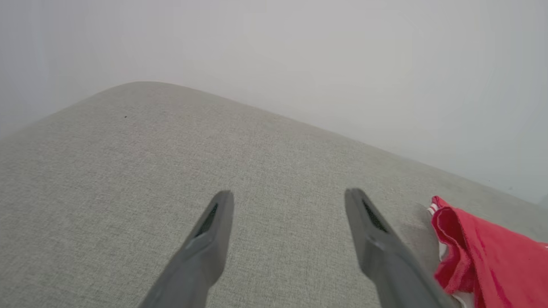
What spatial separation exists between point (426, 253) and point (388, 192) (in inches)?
3.66

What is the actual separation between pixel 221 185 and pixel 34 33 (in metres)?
0.695

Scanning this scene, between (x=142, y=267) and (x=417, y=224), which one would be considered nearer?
(x=142, y=267)

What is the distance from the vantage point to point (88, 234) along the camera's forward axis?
8.65 inches

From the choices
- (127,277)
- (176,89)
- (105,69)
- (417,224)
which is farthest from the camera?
(105,69)

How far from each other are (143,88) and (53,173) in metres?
0.253

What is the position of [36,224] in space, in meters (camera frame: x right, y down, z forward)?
(-0.180, 0.053, 0.219)

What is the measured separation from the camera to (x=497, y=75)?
1.854ft

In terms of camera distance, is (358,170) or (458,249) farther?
(358,170)

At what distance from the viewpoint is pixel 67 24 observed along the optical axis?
64.2 centimetres

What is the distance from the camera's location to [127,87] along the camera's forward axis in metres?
0.480

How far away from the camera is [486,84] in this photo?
22.75 inches

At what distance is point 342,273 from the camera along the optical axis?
0.787 feet

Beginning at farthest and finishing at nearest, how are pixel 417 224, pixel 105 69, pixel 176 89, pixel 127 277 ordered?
pixel 105 69, pixel 176 89, pixel 417 224, pixel 127 277

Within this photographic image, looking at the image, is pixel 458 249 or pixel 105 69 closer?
pixel 458 249

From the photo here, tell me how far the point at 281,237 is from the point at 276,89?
1.482 ft

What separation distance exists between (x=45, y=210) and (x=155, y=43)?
1.661ft

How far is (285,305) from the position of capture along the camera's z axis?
0.686 ft

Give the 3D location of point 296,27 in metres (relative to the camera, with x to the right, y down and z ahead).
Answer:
(0.047, -0.260, 0.576)

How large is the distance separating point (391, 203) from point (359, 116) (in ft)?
1.164

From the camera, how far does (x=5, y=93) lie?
0.703 m

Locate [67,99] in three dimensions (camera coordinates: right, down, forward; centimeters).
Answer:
(-52.6, -13.9, 73.7)

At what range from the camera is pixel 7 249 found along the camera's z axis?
0.198 metres
